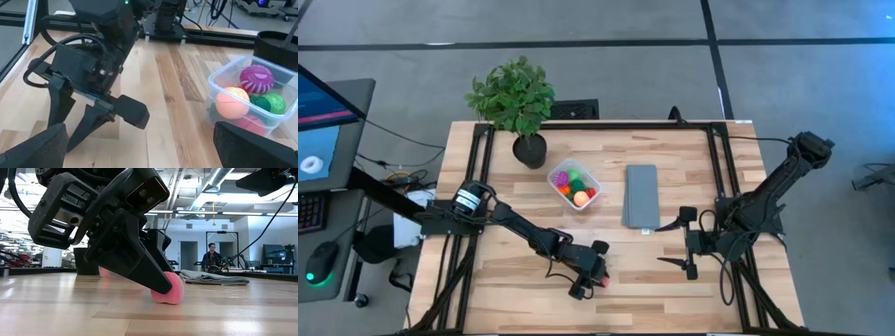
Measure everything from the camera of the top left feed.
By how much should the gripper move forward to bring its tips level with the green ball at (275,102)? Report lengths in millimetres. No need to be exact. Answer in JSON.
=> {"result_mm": 267}
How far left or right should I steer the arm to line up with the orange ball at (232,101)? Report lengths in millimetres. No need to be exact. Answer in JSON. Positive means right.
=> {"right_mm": 154}
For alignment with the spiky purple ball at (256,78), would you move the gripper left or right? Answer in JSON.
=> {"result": "right"}
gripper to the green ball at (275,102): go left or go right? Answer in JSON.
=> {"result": "right"}
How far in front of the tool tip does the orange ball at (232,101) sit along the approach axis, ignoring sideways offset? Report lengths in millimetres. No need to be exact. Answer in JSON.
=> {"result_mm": 212}
